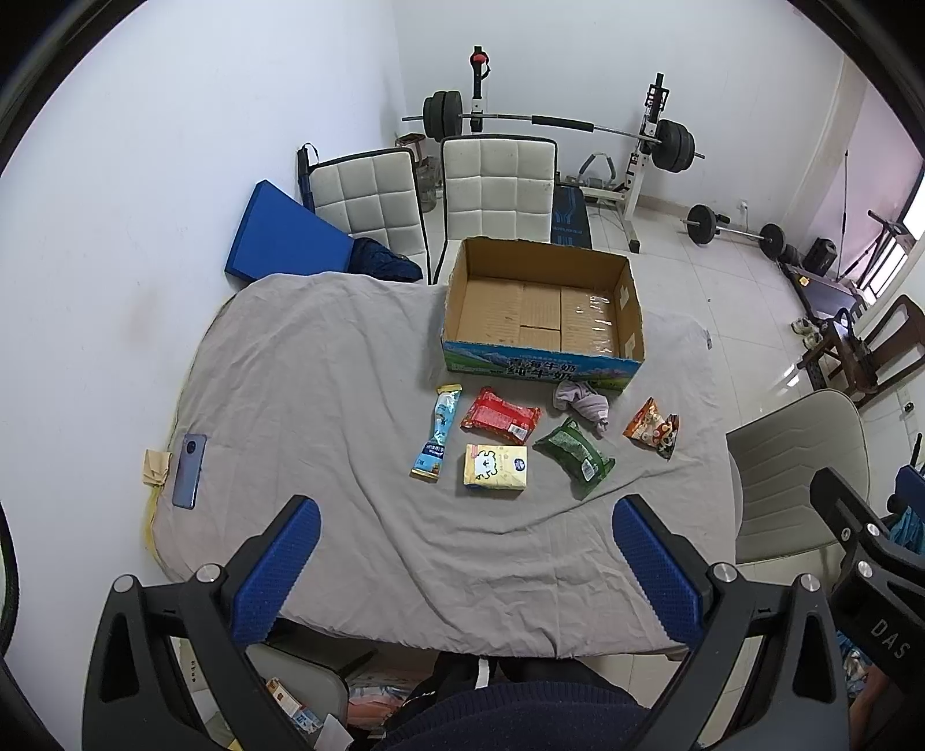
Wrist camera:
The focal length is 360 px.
Input: Where in the image can you see a red packet?
Output: <500, 415>
Input: Give a pixel on a blue phone, and its distance along the optical axis in meters.
Output: <187, 471>, 0.43 m
Input: What's the grasp width for the yellow tissue pack (meters)? Roughly is fine.
Output: 0.06 m
Input: Locate an orange snack bag with one point.
Output: <652, 426>
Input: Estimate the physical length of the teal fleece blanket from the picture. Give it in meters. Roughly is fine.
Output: teal fleece blanket not visible
